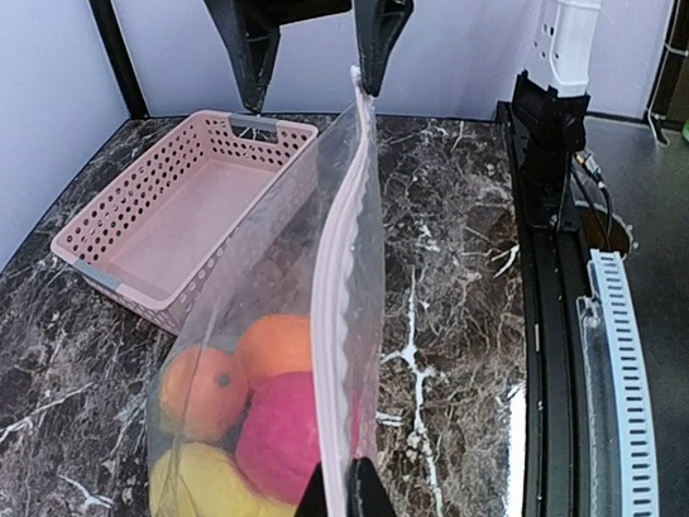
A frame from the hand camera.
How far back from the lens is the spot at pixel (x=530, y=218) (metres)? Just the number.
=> 0.483
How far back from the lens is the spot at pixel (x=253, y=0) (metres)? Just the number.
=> 0.219
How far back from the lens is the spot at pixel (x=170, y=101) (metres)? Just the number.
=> 0.809
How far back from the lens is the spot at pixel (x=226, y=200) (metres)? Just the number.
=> 0.560
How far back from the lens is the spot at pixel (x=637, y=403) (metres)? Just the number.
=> 0.325
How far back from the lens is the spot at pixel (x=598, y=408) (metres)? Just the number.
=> 0.330
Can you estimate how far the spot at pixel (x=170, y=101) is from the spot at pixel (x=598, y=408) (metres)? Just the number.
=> 0.888
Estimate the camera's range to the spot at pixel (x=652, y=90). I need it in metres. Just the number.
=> 0.580
